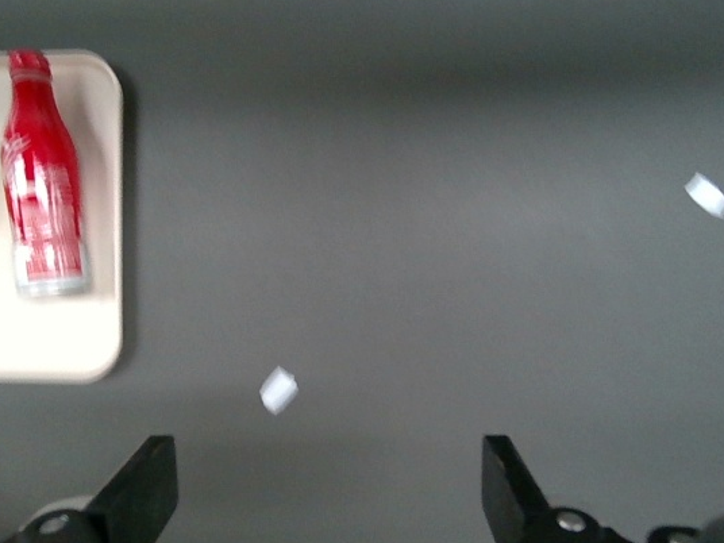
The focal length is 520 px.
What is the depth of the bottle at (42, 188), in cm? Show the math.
Actual size ≈ 19.6 cm
Endpoints: (28, 50), (53, 295)
Size in pixels = sqrt((53 - 28)^2 + (295 - 50)^2) = 246 px
Distance from the camera = focal length * actual size / size in pixels = 520 * 19.6 / 246 = 41.4 cm
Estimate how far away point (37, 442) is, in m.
0.439
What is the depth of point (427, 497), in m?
0.425
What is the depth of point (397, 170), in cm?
42.4
